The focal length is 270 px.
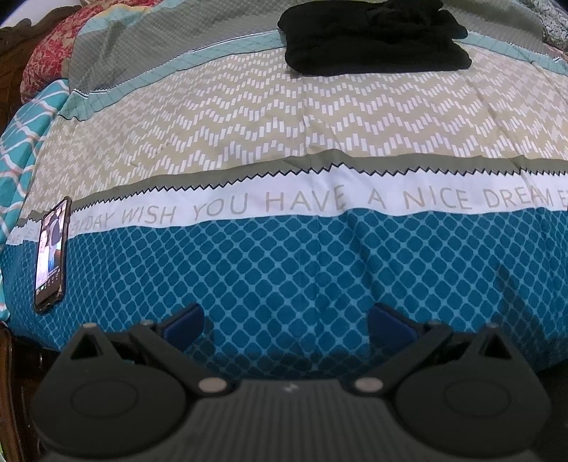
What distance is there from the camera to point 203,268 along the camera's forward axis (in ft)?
0.608

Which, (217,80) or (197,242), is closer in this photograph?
(197,242)

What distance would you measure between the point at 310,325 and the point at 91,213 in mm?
275

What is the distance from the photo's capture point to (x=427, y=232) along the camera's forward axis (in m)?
0.169

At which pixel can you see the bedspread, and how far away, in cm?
(284, 124), 24.6 cm

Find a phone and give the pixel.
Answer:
[51, 256]

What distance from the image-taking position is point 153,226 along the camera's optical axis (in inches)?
8.56

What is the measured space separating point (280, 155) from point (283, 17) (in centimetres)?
29.1

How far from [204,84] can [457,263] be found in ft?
1.204

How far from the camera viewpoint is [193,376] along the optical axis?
0.062 m

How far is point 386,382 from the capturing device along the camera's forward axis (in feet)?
0.198

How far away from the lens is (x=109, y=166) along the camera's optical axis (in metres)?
0.278

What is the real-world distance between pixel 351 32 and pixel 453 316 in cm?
33.6

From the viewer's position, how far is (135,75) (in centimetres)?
44.4

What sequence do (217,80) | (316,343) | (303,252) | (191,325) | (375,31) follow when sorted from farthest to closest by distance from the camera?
(217,80) > (375,31) > (303,252) > (316,343) > (191,325)

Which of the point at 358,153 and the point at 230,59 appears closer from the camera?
the point at 358,153

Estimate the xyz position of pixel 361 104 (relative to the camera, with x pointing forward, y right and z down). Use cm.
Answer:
(24.4, 7.4, -14.6)

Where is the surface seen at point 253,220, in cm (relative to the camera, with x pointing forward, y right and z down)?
(20.1, -2.8, -1.8)

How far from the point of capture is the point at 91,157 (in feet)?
1.026
